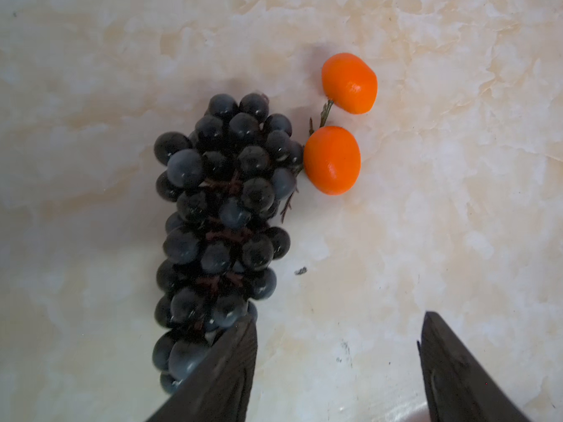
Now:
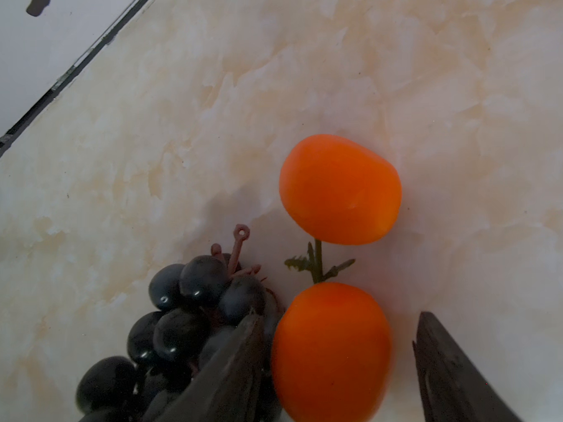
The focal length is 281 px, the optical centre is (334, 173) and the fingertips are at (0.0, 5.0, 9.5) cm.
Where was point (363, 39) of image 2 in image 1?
[357, 26]
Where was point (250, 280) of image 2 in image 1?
[286, 117]
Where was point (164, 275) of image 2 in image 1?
[223, 97]
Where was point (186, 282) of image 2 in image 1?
[245, 104]
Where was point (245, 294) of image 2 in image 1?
[286, 120]
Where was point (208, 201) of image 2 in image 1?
[230, 76]
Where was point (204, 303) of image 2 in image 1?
[259, 118]
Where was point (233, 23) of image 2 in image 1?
out of view
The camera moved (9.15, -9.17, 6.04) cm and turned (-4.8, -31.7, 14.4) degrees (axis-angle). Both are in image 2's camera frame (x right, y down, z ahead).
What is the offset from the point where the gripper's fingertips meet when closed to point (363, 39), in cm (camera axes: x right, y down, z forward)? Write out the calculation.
Match in image 1: (357, 26)
Lens distortion: small
Corrected for the turn = (357, 26) rotated by (4.8, 31.7, -14.4) degrees = (489, -62)
Parallax in x = 489 - 363 = 126 px
Pixels from centre = 489 - 334 = 155 px
Depth = (focal length * move right - pixels from centre * move ahead) / parallax = (281 * 9.15 - 155 * 6.04) / 126 = (2571.15 - 936.2) / 126 = 1634.95 / 126 = 13.0 cm
Right of the camera ≈ 1.3 cm
Down from the camera ≈ -5.8 cm
From the fingertips = (right, down, depth) - fingertips = (1.3, -5.8, 13.0) - (0.0, 5.0, 9.5) = (1.3, -10.8, 3.5) cm
Between the fingers? no
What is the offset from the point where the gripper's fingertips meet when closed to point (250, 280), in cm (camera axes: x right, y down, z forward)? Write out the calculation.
Match in image 1: (286, 117)
Lens distortion: small
Corrected for the turn = (286, 117) rotated by (4.8, 31.7, -14.4) degrees = (429, 82)
Parallax in y = 82 - 280 = -198 px
Pixels from centre = 82 - 173 = -91 px
Depth = (focal length * move down - pixels from centre * move ahead) / parallax = (281 * (-9.17) - (-91) * 6.04) / (-198) = (-2576.77 - (-549.64)) / (-198) = -2027.13 / (-198) = 10.2 cm
Right of the camera ≈ -3.1 cm
Down from the camera ≈ 3.7 cm
From the fingertips = (right, down, depth) - fingertips = (-3.1, 3.7, 10.2) - (0.0, 5.0, 9.5) = (-3.1, -1.3, 0.7) cm
Between the fingers? maybe
